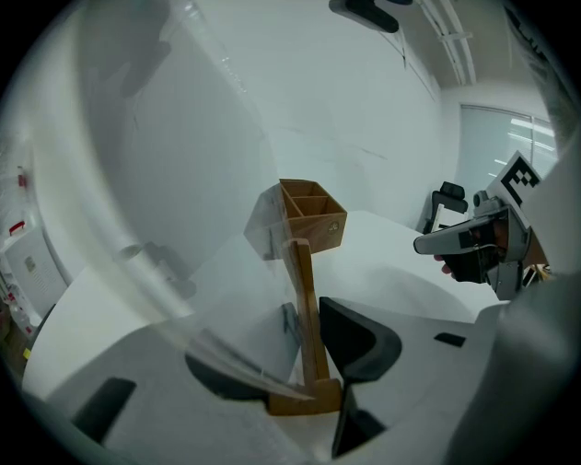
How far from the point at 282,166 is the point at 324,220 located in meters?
0.410

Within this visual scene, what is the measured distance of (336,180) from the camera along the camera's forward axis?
0.677m

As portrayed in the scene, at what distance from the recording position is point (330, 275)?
19.5cm

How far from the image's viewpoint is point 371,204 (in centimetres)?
88.6

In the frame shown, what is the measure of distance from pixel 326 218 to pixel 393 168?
3.475 feet

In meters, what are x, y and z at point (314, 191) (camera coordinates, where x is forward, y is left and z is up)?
(0.313, -0.056, 0.095)

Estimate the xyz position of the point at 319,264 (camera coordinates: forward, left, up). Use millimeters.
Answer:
(217, -46, -52)

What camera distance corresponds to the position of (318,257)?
23.5 centimetres

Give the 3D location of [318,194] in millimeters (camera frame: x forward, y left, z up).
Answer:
(304, -62, 86)

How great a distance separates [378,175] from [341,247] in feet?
2.755

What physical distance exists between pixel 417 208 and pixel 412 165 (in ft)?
2.141

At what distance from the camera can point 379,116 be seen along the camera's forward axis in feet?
2.039

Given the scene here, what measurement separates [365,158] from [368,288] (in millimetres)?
809

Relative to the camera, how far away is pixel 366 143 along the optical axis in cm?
66.5

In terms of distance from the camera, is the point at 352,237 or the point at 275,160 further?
the point at 275,160

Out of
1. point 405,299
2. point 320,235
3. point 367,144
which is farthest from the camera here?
point 367,144

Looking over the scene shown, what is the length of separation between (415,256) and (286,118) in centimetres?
62.7

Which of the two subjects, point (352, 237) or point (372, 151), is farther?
point (372, 151)

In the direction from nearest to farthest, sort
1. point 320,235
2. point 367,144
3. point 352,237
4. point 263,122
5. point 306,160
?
point 320,235 → point 352,237 → point 263,122 → point 306,160 → point 367,144

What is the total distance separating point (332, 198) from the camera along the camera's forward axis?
274 mm

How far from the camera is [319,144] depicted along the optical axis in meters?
0.558

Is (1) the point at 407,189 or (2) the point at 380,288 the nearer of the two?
(2) the point at 380,288

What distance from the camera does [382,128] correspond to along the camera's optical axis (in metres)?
0.667
